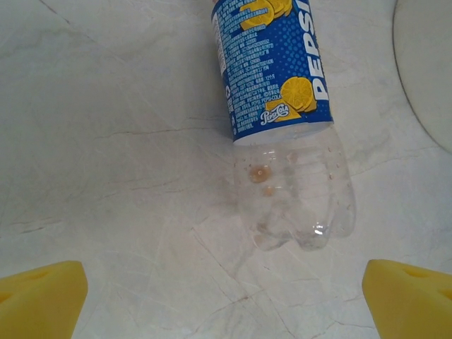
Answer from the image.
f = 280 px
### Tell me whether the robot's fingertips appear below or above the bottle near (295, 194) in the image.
The robot's fingertips appear below the bottle near (295, 194) in the image.

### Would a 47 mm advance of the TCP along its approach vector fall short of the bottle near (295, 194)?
Yes.

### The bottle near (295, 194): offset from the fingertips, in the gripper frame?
It's 53 mm to the right, 32 mm down and 106 mm forward.

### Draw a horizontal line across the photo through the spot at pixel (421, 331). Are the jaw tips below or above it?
In the photo, the jaw tips are above the spot at pixel (421, 331).

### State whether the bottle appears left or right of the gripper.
It's right for the bottle.

